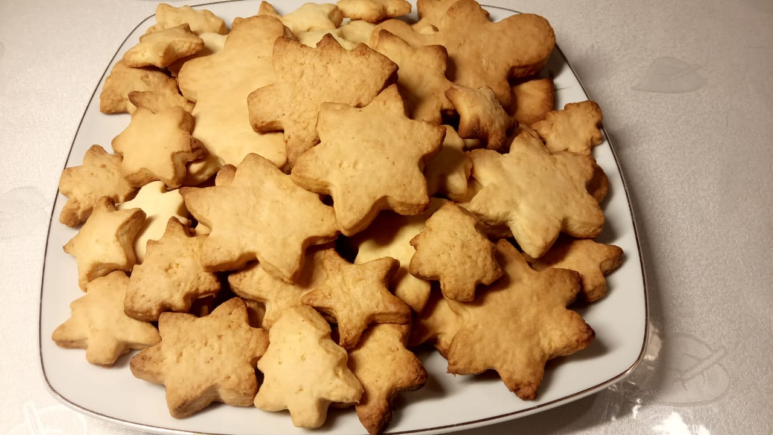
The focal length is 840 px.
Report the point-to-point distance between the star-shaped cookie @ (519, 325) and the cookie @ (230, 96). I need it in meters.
~0.195 metres.
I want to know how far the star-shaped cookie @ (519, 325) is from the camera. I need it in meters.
~0.398 metres.
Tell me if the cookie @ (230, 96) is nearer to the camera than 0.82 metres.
Yes.
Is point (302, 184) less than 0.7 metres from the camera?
Yes.
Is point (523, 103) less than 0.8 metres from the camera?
Yes.
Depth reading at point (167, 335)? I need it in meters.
~0.392 metres.
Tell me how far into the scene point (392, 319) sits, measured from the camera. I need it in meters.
~0.389 metres.
